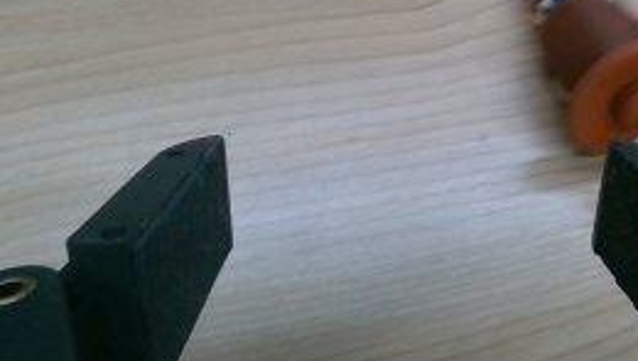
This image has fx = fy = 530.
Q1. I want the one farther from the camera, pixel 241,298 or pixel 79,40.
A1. pixel 79,40

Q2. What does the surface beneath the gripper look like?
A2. Pale, light-coloured wood grain.

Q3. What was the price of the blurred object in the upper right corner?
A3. The photo cannot show its price.

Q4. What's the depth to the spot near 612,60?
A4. 126 millimetres

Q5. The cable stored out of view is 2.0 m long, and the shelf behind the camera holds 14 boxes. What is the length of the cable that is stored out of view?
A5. 2.0 m

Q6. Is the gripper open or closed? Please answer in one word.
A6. Open

